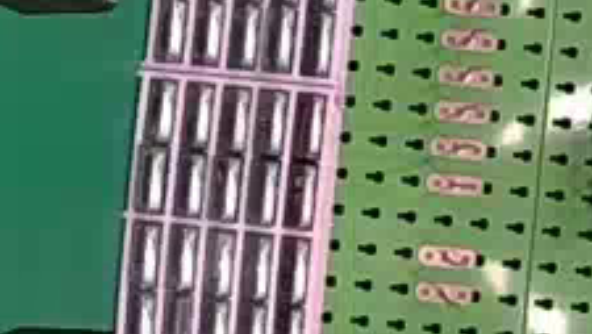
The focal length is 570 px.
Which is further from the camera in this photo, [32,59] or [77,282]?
[77,282]

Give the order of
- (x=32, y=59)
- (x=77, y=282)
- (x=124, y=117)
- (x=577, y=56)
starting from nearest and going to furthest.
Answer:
(x=32, y=59), (x=77, y=282), (x=124, y=117), (x=577, y=56)

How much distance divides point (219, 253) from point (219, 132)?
0.445 feet

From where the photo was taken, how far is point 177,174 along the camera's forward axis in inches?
25.91

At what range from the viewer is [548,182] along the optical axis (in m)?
0.742

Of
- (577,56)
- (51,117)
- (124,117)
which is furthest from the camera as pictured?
(577,56)

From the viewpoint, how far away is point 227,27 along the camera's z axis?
65.4 centimetres

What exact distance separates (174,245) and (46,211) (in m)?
0.166

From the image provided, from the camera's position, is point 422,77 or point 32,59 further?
point 422,77

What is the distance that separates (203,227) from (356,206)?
8.86 inches

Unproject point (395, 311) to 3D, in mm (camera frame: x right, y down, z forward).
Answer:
(138, 199, 768)

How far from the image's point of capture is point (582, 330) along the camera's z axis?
2.385ft

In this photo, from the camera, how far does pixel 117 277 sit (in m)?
0.665

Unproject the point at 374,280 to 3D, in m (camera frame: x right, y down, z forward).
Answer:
(0.109, 0.155, 0.773)

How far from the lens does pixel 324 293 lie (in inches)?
30.73

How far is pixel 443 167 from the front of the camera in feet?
2.503

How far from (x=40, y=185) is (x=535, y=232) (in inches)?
23.38

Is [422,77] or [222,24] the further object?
[422,77]

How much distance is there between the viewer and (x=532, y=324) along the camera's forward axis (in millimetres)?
739

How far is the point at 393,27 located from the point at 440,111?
13.5 centimetres

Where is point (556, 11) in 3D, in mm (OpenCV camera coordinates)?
(360, -216, 748)

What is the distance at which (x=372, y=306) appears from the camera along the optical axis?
2.536ft

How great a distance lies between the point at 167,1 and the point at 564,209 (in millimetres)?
571
